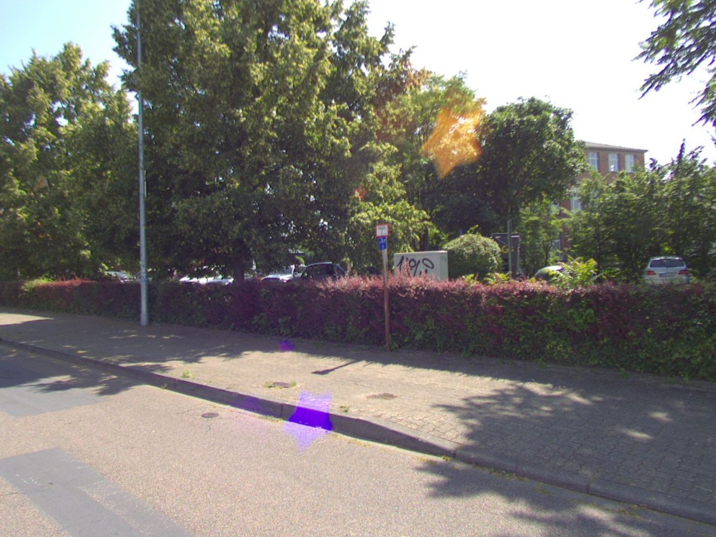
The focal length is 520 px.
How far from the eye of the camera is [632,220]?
30.6m

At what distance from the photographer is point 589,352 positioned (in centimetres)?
692

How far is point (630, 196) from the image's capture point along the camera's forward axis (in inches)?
1107

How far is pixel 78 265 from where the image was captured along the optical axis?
897 inches

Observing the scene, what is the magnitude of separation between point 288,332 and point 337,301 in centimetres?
138

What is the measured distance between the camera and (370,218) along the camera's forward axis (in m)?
12.4

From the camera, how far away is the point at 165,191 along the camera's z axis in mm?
13714

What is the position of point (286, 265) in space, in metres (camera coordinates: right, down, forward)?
(-1.60, -0.07, 11.57)

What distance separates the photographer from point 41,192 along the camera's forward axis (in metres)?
23.1

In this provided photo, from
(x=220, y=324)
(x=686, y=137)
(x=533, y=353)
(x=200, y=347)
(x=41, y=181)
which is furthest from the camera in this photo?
(x=686, y=137)

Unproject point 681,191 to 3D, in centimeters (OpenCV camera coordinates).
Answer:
(1579, -367, 2683)

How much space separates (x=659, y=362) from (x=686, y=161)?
86.0 ft

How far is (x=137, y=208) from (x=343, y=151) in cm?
616

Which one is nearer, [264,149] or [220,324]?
[264,149]

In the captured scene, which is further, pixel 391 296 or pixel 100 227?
pixel 100 227

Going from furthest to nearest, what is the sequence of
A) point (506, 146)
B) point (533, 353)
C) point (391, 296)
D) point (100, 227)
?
point (506, 146) → point (100, 227) → point (391, 296) → point (533, 353)

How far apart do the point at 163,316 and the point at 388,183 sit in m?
8.81

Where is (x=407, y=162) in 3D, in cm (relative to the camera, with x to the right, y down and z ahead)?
(260, -545, 2799)

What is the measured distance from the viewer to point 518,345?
7435 mm

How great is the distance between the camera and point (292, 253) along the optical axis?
497 inches

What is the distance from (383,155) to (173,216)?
581 cm

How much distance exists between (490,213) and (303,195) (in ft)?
35.8

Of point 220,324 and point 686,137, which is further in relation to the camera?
point 686,137
